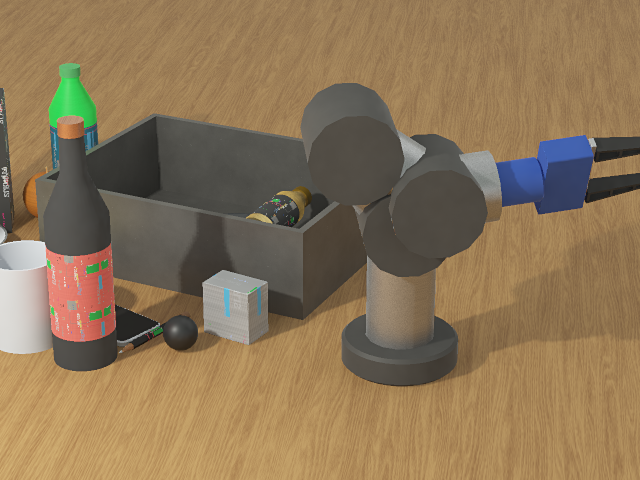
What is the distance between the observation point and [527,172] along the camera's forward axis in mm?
1743

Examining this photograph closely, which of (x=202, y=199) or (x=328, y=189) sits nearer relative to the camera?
(x=328, y=189)

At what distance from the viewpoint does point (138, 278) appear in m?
2.056

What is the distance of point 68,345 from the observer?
1826mm

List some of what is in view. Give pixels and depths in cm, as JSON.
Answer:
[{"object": "pencil", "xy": [147, 336], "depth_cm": 190.1}, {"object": "ball", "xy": [180, 332], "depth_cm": 186.0}]

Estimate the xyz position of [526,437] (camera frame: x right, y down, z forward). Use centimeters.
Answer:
(22.6, 21.6, 170.2)

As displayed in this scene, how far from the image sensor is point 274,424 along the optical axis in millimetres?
1726

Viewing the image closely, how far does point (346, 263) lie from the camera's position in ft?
6.744

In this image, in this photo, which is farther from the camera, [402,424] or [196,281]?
[196,281]

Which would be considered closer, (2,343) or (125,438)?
(125,438)

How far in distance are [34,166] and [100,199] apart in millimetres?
696

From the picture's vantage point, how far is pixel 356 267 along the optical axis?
2090mm

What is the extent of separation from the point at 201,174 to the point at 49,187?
30.6 centimetres

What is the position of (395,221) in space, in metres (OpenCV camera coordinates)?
(0.083, -0.020, 1.701)

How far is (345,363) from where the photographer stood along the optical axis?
1840 millimetres

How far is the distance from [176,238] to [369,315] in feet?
1.032

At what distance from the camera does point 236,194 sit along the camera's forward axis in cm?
229.5

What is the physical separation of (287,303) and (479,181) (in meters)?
0.356
